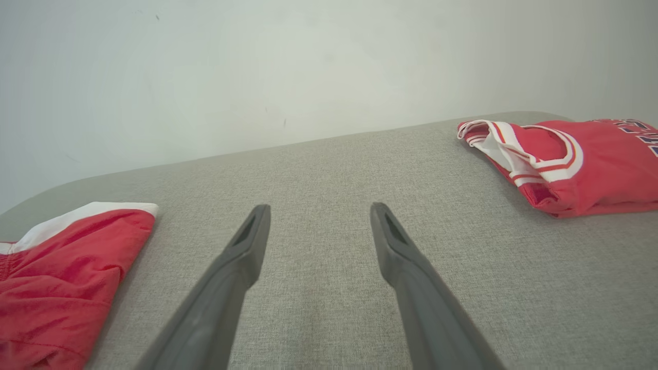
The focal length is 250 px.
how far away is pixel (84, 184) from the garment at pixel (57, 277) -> 32.2 cm.
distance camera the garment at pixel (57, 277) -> 19.6 cm.
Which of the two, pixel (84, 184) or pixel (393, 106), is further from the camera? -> Pixel (393, 106).
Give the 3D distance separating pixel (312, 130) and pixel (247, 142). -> 16.4 cm.
